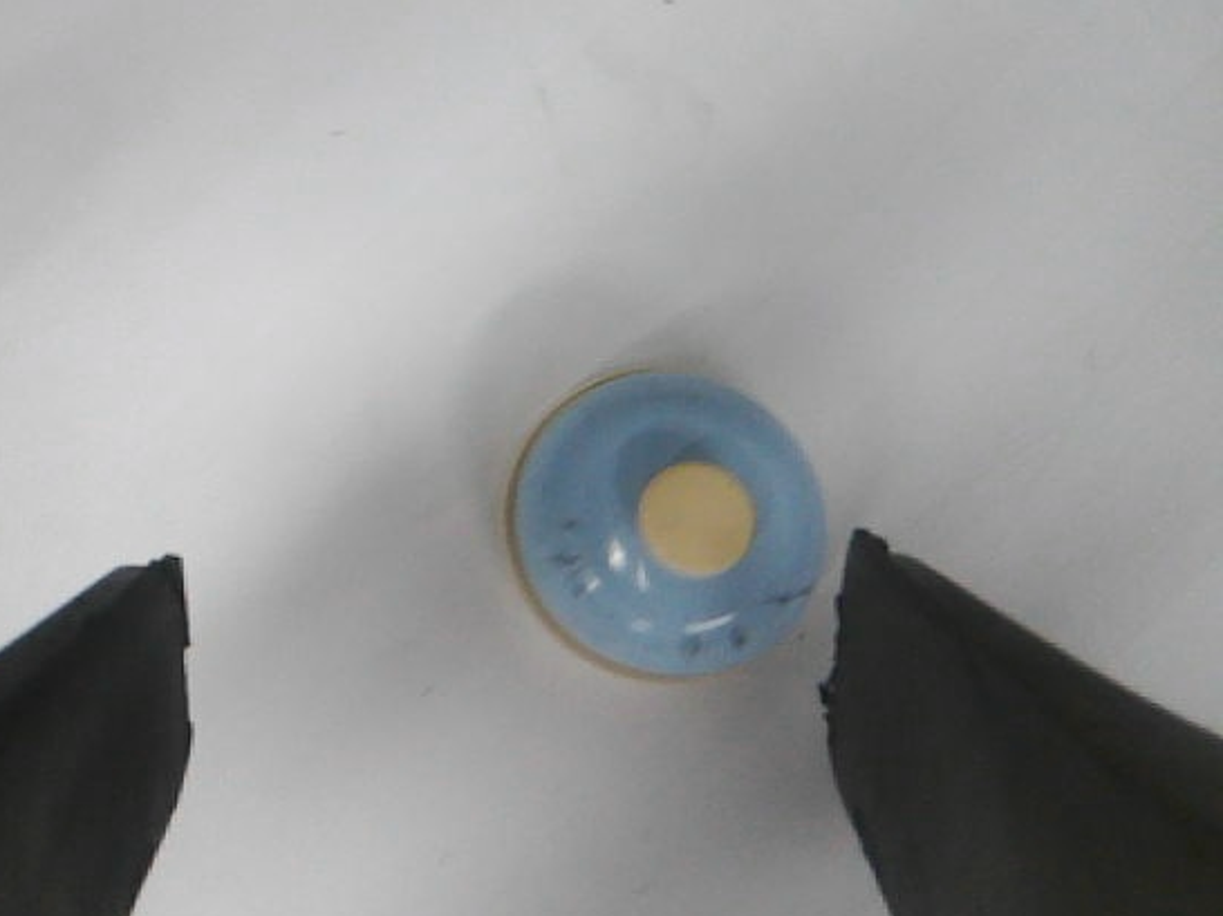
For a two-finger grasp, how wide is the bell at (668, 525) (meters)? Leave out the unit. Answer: 0.056
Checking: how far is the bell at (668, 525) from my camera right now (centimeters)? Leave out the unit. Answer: 18.6
